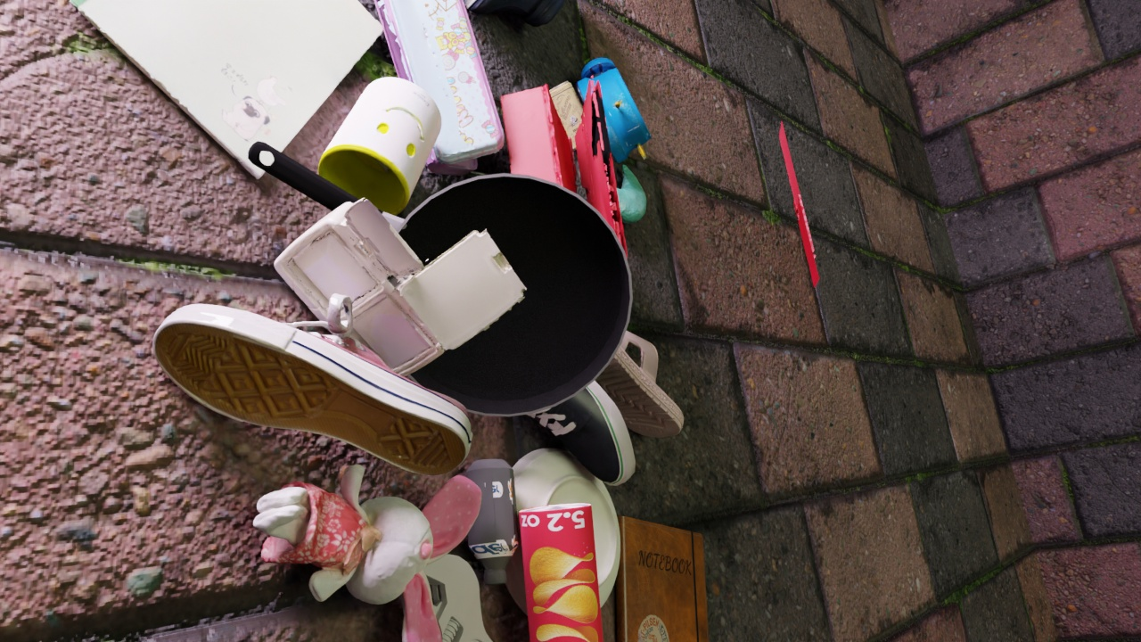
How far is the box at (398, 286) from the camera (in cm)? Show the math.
Opposite edges: (341, 205), (462, 345)
Actual size parallel to the image plane: about 14.2 cm
Size in the image = sqrt((462 - 341)^2 + (345 - 205)^2) = 185 px
Focal length: about 820 px
Distance from the camera = focal length * actual size / size in the image = 820 * 14.2 / 185 = 62.9 cm
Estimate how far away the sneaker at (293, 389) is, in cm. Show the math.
Opposite edges: (152, 338), (471, 435)
Actual size parallel to the image plane: about 25.5 cm
Size in the image = sqrt((471 - 152)^2 + (435 - 338)^2) = 333 px
Distance from the camera = focal length * actual size / size in the image = 820 * 25.5 / 333 = 62.8 cm
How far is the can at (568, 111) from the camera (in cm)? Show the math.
Opposite edges: (552, 87), (575, 147)
Actual size parallel to the image plane: about 8.1 cm
Size in the image = sqrt((575 - 552)^2 + (147 - 87)^2) = 64 px
Distance from the camera = focal length * actual size / size in the image = 820 * 8.1 / 64 = 103.8 cm
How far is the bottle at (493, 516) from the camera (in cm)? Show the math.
Opposite edges: (487, 458), (494, 583)
Actual size parallel to the image plane: about 11.5 cm
Size in the image = sqrt((494 - 487)^2 + (583 - 458)^2) = 125 px
Distance from the camera = focal length * actual size / size in the image = 820 * 11.5 / 125 = 75.4 cm
